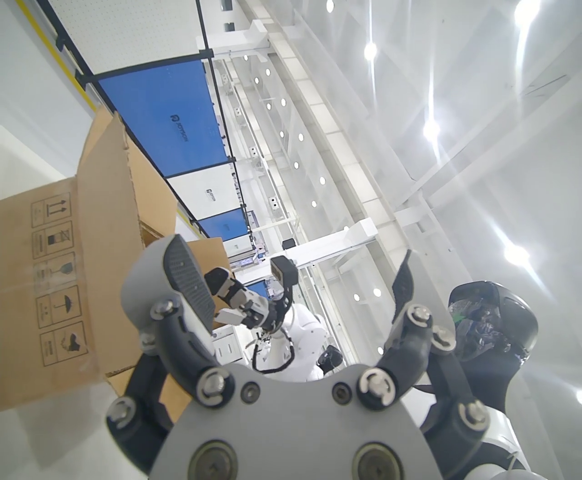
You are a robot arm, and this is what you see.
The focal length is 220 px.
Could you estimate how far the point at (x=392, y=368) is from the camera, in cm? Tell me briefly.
The point at (x=392, y=368) sits 6.4 centimeters from the camera.
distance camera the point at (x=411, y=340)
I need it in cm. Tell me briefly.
Along the camera's viewing axis, the point at (x=411, y=340) is 7.1 centimeters out.
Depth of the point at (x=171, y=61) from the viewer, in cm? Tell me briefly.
From where the picture was taken, the point at (x=171, y=61) is about 182.1 centimeters away.
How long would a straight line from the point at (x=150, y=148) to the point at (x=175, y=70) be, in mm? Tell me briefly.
The point at (x=150, y=148) and the point at (x=175, y=70) are 1010 millimeters apart.
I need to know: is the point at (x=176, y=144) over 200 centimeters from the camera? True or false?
True
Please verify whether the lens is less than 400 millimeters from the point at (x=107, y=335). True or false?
True
